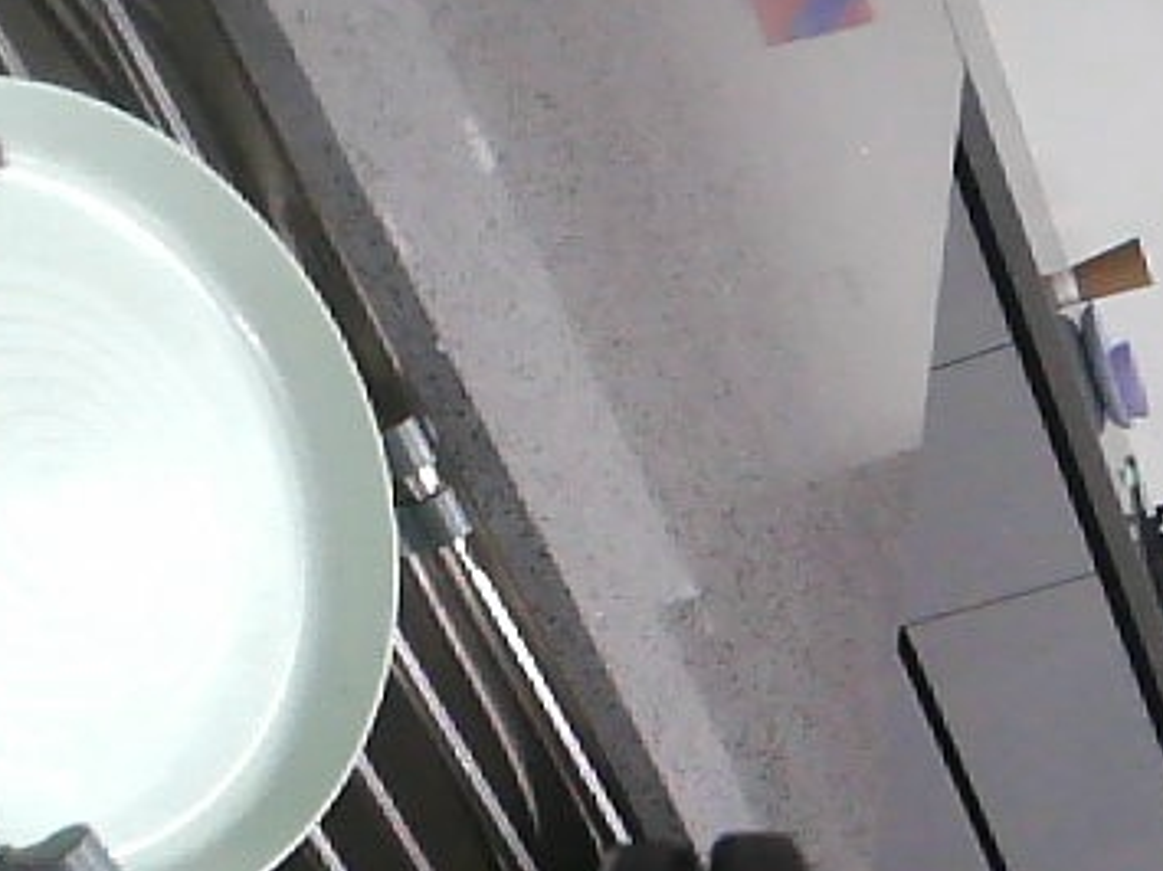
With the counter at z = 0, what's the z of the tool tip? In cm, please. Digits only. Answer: 15.3
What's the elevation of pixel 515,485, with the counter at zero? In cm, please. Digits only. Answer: 0.0
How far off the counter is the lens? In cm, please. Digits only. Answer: 20.1
